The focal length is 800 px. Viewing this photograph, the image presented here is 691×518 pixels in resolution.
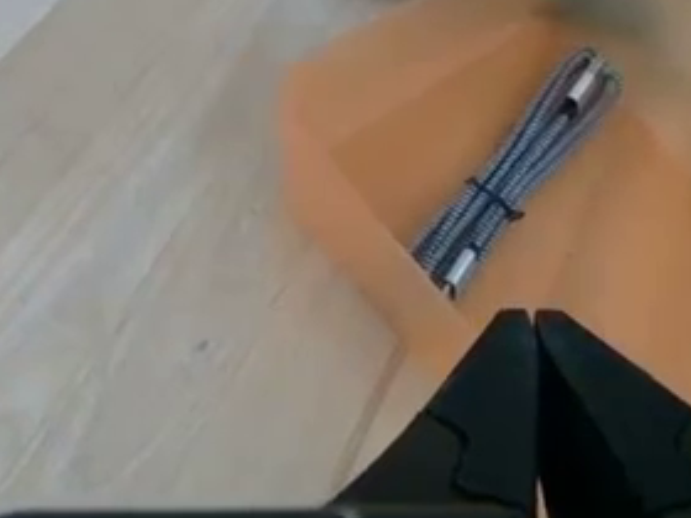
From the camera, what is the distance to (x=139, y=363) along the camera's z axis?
0.30 metres

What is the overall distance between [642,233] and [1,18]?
0.29m

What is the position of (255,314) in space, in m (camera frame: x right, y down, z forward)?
(-0.032, 0.020, 0.309)

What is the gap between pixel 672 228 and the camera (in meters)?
0.36

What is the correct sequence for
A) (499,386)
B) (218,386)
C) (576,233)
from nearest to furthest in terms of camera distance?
(499,386) → (218,386) → (576,233)

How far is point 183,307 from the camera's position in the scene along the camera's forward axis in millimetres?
306

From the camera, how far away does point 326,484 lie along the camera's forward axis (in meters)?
0.29

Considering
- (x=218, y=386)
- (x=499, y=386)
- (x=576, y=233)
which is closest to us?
(x=499, y=386)

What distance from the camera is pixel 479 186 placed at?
33.4 centimetres

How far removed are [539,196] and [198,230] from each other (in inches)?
5.75

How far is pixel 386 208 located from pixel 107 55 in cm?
13.0

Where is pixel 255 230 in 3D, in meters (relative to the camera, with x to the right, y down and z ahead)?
(-0.034, -0.012, 0.320)

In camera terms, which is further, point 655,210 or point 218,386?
point 655,210

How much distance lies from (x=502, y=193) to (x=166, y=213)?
0.14 m

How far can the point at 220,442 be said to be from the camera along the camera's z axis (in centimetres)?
29.2

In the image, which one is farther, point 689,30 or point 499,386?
point 689,30

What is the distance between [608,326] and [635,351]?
0.01 metres

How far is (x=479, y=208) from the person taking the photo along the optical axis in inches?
12.97

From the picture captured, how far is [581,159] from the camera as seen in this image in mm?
360

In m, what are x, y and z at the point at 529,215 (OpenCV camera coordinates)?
(0.081, -0.019, 0.344)

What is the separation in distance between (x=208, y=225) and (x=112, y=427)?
8.0 centimetres

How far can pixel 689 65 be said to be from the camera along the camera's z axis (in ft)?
1.17

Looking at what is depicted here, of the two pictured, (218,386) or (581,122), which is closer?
(218,386)
